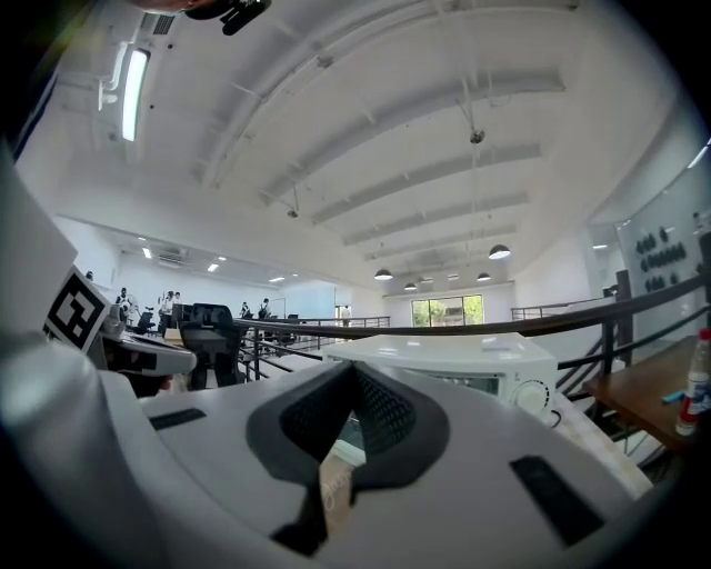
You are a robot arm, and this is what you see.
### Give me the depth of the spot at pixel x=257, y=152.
2.12m

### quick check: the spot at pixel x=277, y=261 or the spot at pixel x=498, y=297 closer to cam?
the spot at pixel x=277, y=261

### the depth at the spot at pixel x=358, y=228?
4.95m

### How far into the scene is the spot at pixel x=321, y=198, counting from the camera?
3.47m

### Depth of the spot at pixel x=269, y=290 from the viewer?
5.15m

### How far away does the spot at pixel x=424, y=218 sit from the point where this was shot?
4.21m

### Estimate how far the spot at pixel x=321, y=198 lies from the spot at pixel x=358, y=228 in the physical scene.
1.71m

